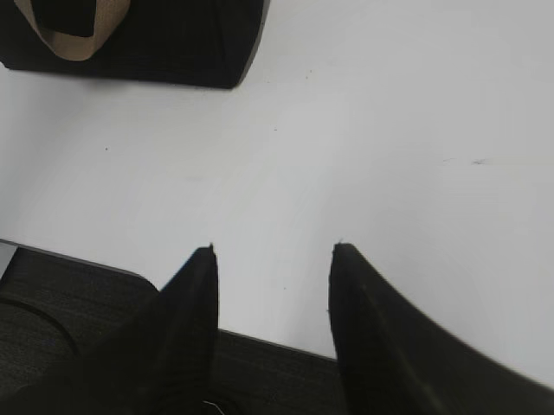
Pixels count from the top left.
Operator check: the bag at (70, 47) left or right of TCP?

Hmm, left.

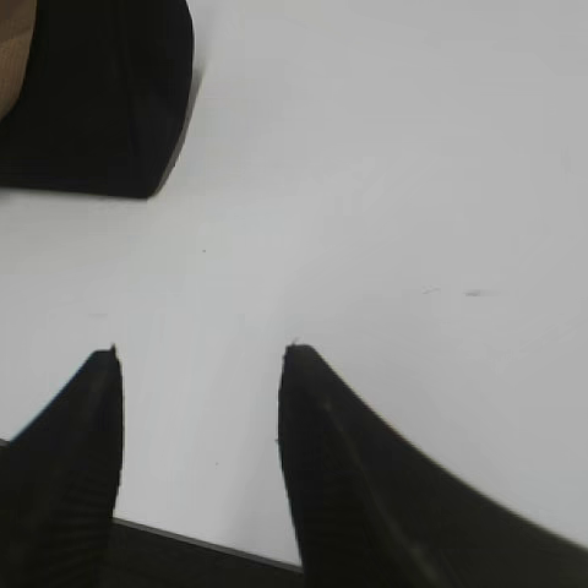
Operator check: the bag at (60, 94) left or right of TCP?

Hmm, left.

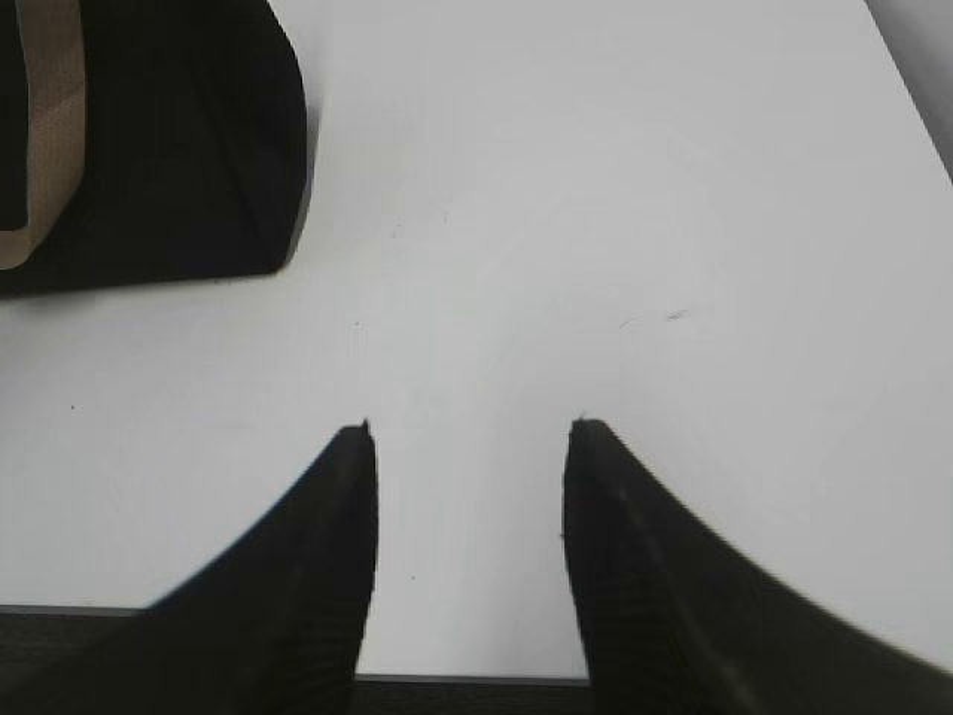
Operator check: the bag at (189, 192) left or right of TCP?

Hmm, left.

